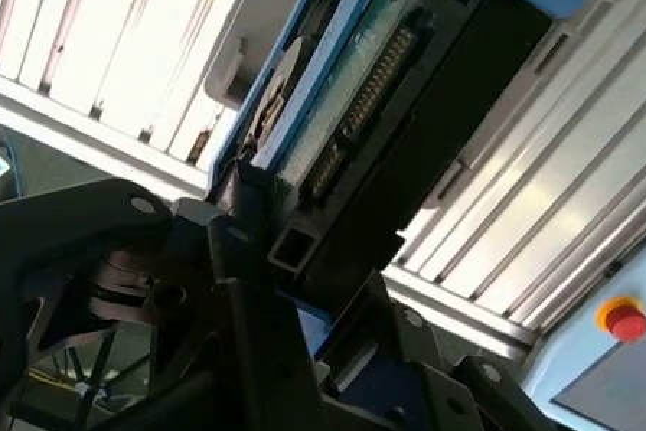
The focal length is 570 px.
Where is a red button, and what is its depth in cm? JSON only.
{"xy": [626, 323], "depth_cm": 46.2}
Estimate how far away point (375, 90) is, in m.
0.113
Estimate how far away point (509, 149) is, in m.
0.441
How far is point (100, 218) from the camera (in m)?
0.100
